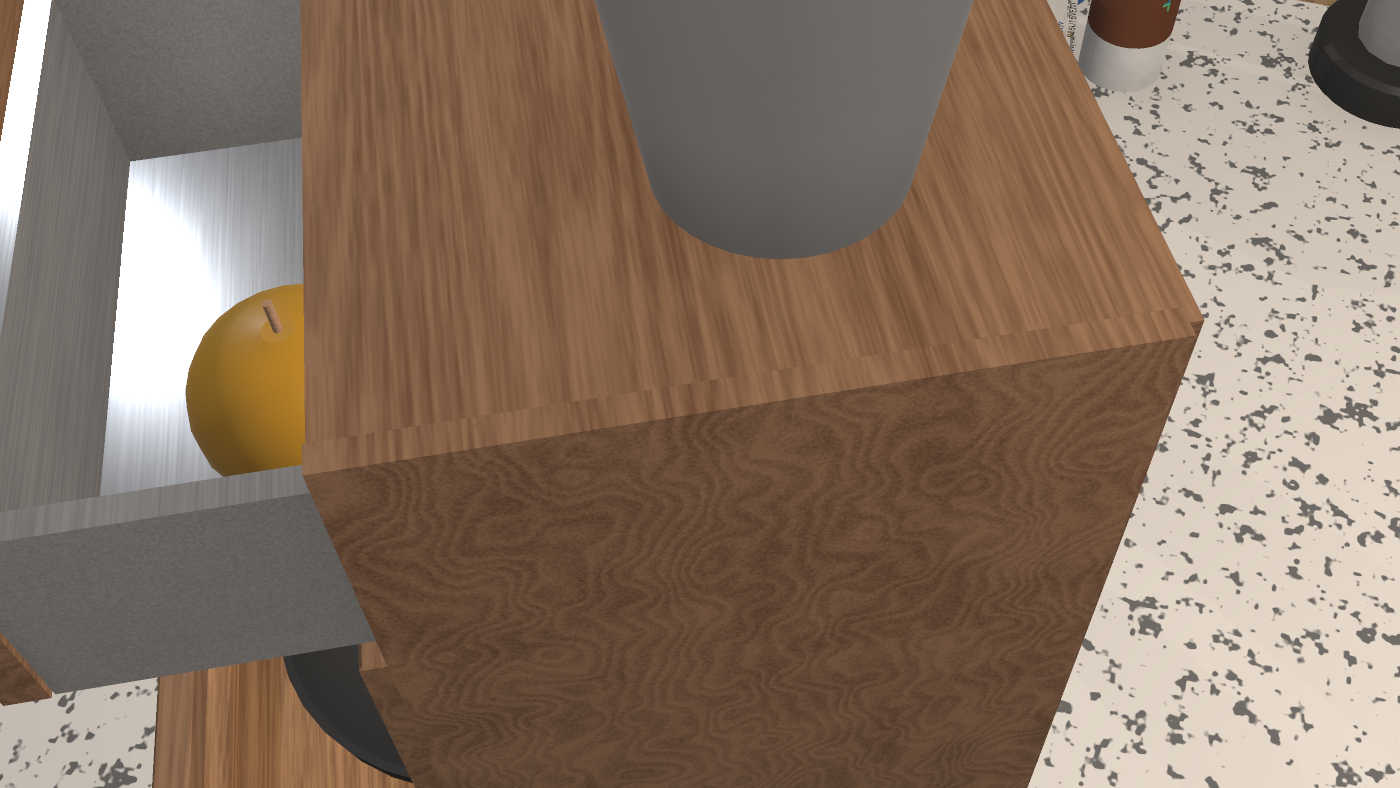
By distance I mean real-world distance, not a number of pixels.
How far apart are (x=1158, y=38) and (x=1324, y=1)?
1.911 feet

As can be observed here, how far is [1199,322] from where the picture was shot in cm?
31.5

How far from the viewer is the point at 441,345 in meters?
0.317

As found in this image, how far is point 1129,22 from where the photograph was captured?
102.3cm

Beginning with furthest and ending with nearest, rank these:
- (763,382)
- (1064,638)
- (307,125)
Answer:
(1064,638) > (307,125) > (763,382)

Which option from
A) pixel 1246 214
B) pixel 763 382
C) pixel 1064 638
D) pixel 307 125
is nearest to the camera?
pixel 763 382

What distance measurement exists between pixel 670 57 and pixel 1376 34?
0.904m

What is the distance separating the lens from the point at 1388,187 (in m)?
1.006

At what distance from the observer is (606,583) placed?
351 millimetres

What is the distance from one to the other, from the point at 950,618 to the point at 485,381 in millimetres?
156

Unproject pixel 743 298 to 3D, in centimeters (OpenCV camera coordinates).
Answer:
(1.0, -2.1, 32.2)

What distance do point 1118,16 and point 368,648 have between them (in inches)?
31.80

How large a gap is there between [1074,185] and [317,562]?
19.8cm

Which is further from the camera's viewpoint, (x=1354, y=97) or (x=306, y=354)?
(x=1354, y=97)

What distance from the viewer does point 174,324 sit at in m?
0.446

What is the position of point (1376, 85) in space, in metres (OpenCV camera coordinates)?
(0.469, -0.214, 1.019)

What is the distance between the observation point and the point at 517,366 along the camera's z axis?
0.313 meters

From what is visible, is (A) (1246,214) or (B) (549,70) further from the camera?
(A) (1246,214)

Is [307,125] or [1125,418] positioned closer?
[1125,418]

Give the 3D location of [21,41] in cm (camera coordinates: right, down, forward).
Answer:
(-19.5, -10.1, 42.3)

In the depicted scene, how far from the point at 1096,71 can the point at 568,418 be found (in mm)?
862

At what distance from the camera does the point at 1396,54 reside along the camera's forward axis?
102.1 centimetres

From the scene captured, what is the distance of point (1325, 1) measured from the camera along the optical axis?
1502 mm
